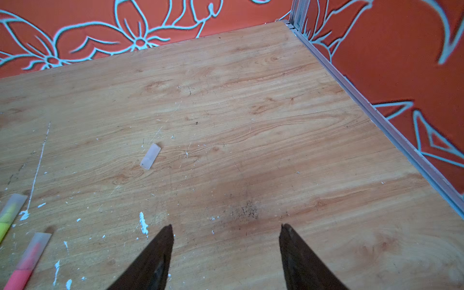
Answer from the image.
Q: my fingertips and the translucent pen cap at <41, 238>: how far apart, in cm? Just the number.
A: 26.8
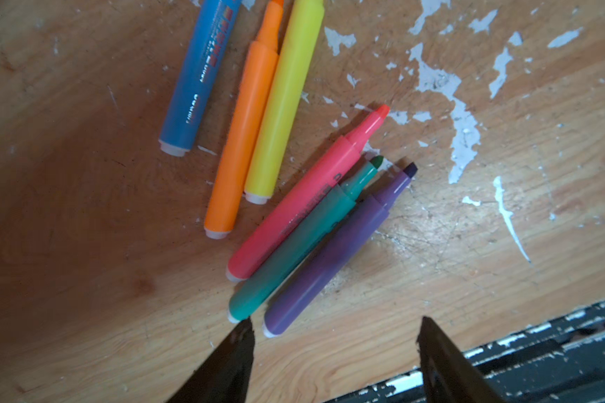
Q: my fingertips and the purple pen at <315, 275>: how far apart, in cm? Just the number.
A: 4.2
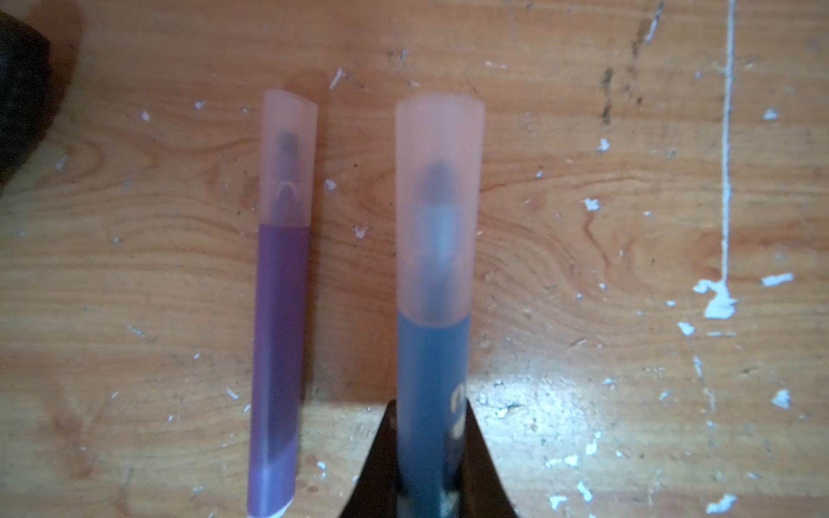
Q: my fingertips and the translucent cap at <286, 186>: how far apart, in cm? Just the number.
A: 8.0
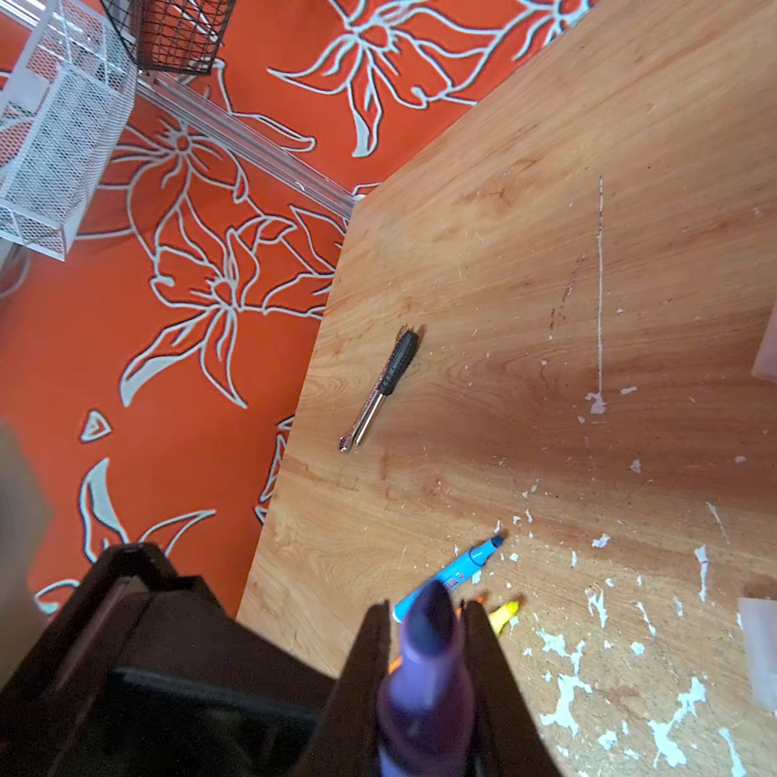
Q: my fingertips and the blue pen at <472, 559>: how far apart, in cm? Just the number.
A: 22.5
